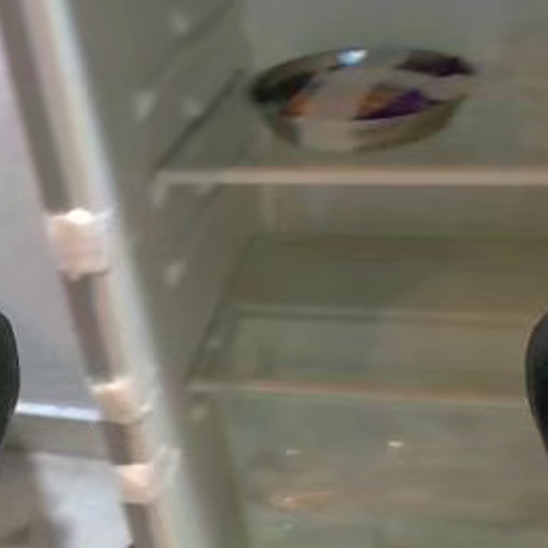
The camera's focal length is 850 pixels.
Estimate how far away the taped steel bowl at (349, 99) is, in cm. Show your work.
Real size ~ 14.0 cm
Endpoints: (254, 99), (461, 99)
Size in pixels = 461 - 254 = 207 px
Depth = focal length * real size / size in pixels = 850 * 14.0 / 207 = 57.5 cm
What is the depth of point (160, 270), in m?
0.59
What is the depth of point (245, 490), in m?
0.73
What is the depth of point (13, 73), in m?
0.46
